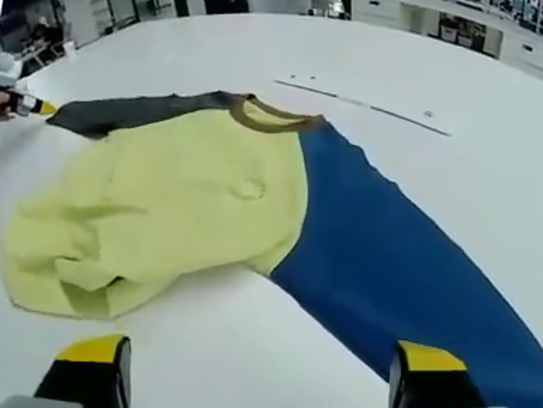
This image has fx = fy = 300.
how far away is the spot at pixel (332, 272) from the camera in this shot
Approximately 21.0 centimetres.

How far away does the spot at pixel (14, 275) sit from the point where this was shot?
Approximately 20.9 centimetres.

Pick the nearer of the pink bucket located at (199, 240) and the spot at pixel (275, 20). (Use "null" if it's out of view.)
null

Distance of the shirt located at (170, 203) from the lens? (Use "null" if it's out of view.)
Approximately 26.4 centimetres.

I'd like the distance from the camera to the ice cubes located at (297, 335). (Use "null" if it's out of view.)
null

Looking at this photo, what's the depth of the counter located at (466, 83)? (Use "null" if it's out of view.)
Approximately 46.0 centimetres.

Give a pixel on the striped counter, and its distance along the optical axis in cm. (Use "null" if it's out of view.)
null

